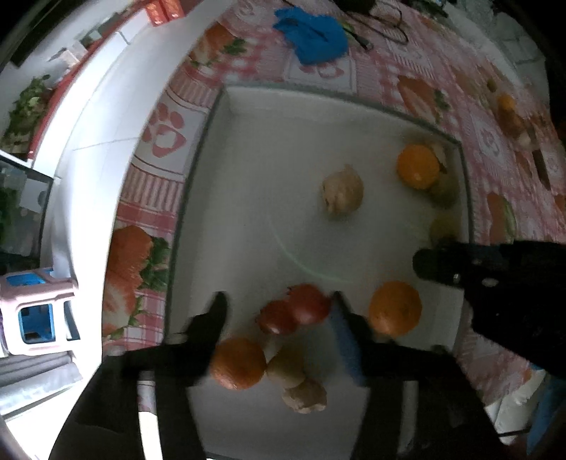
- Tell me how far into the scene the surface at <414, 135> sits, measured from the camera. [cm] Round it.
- Roughly 14cm
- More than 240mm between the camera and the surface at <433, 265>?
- No
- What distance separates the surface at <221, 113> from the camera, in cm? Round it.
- Roughly 14cm
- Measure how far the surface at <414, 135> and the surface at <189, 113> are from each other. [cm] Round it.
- Roughly 19cm
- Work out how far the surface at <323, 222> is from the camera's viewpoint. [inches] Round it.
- Roughly 6in
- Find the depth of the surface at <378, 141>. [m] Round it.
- Roughly 0.15m
